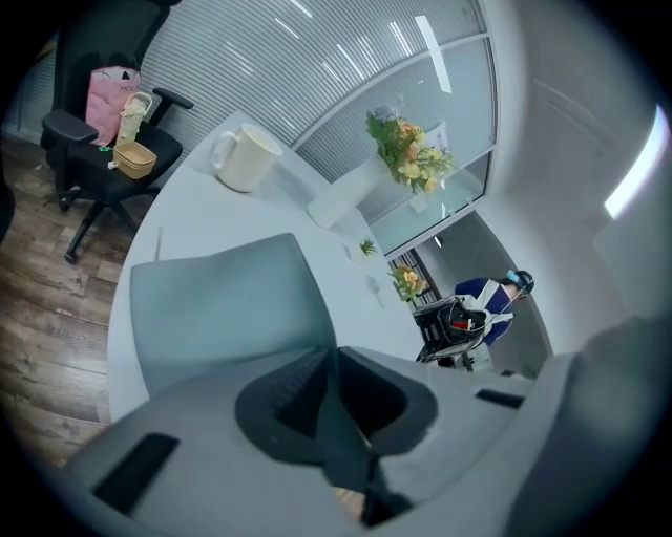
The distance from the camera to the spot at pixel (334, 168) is 100.7 cm.
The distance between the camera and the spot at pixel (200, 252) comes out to 14.3 cm.
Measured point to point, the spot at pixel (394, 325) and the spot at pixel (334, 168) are 105.5 cm apart.
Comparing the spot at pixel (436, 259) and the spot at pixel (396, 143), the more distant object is the spot at pixel (436, 259).
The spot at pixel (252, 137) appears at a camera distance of 17.7 cm.
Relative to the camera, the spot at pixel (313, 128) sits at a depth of 72.9 cm.
